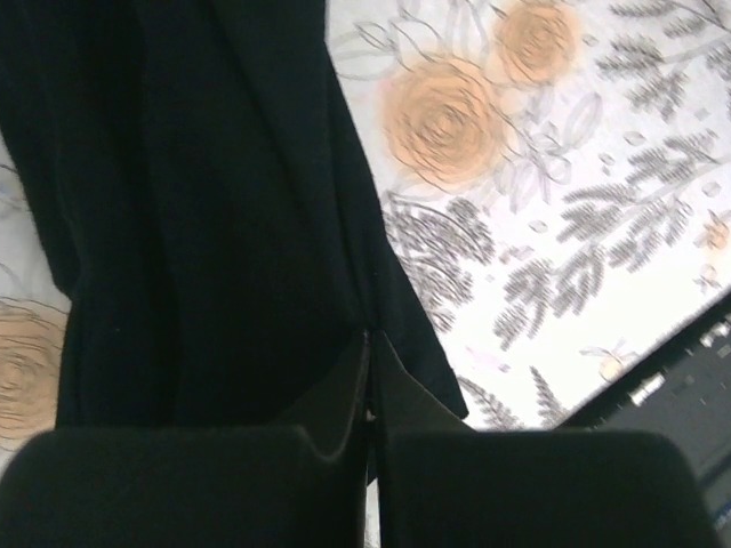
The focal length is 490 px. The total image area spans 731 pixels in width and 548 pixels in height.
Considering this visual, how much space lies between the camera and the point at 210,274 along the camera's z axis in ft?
0.495

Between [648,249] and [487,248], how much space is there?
0.203 feet

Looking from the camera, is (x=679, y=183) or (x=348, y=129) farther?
(x=679, y=183)

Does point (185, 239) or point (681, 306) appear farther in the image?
point (681, 306)

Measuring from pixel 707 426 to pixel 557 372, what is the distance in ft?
0.219

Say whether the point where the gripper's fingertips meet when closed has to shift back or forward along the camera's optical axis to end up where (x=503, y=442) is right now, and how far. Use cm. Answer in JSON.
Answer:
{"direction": "back", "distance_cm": 11.5}

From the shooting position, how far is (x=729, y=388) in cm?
17.9

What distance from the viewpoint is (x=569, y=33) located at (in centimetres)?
16.2

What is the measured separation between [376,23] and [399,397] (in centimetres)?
11.6

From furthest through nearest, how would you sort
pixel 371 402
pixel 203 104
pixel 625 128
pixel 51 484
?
1. pixel 625 128
2. pixel 203 104
3. pixel 371 402
4. pixel 51 484

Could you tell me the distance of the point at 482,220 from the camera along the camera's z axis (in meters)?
0.161

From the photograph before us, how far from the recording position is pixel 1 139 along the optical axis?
0.137m

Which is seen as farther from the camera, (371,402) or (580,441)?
(371,402)

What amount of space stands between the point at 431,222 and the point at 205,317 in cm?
7.7

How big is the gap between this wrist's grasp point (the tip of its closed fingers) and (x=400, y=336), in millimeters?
10

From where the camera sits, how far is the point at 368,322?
15.4cm

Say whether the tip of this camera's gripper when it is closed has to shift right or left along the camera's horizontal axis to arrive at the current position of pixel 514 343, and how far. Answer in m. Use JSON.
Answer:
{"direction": "right", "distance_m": 0.048}

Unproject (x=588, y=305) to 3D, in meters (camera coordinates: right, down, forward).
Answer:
(0.078, 0.011, 0.169)

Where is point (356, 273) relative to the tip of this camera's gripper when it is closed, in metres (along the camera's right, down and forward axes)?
(-0.005, -0.021, 0.003)

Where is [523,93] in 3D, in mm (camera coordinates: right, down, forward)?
(52, -60, 161)

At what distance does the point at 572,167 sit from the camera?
16.5cm

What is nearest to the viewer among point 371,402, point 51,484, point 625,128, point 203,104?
point 51,484

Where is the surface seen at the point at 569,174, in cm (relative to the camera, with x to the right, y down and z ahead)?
(6.9, -3.4, 16.5)

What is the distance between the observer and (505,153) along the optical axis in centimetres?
16.1

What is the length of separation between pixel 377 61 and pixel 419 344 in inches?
3.54

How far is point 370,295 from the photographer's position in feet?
0.501
